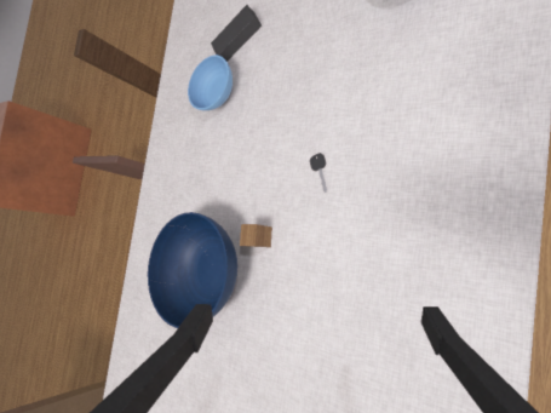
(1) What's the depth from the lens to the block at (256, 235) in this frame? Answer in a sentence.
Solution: Judging by eye, the block at (256, 235) is 16.3 inches from the camera.
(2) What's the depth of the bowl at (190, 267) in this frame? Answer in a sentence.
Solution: Judging by eye, the bowl at (190, 267) is 20.4 inches from the camera.
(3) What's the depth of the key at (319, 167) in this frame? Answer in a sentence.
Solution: Judging by eye, the key at (319, 167) is 16.2 inches from the camera.
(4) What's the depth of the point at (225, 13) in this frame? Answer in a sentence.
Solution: Judging by eye, the point at (225, 13) is 22.8 inches from the camera.
